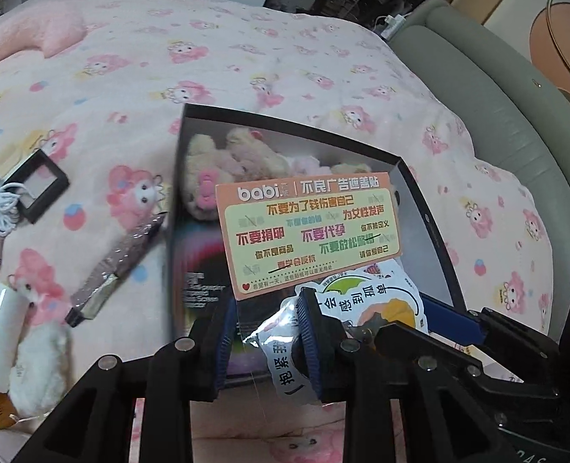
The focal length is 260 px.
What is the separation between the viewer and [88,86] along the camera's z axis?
10.88 inches

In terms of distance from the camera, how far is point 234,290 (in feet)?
0.358

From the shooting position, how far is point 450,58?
2.508ft

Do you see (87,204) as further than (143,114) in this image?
No

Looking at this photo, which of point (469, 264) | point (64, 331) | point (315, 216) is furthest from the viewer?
point (469, 264)

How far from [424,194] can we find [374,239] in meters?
0.403

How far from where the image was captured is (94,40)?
32.0cm

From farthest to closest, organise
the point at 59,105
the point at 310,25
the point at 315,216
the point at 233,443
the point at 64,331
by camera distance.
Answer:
the point at 310,25
the point at 59,105
the point at 233,443
the point at 64,331
the point at 315,216

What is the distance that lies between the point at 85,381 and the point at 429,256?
0.343m

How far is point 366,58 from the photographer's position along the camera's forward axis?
70.6cm

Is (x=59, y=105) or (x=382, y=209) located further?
(x=59, y=105)

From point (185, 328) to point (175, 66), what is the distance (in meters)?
0.441

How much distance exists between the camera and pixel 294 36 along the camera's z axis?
0.704m

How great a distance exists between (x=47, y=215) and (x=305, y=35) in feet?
3.102

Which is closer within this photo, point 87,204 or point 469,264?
point 87,204

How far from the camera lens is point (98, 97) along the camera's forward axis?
276 millimetres

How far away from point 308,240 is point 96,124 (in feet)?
1.025

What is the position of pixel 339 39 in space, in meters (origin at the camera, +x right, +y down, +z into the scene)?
(0.226, -0.740, 0.789)

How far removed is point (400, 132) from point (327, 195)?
465 mm

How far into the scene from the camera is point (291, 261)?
120 millimetres

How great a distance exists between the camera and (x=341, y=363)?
0.241 ft

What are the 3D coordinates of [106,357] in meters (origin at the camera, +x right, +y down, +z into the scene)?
(-0.057, 0.041, 0.062)

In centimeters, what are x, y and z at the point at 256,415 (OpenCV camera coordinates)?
(-2.3, 17.2, 19.8)
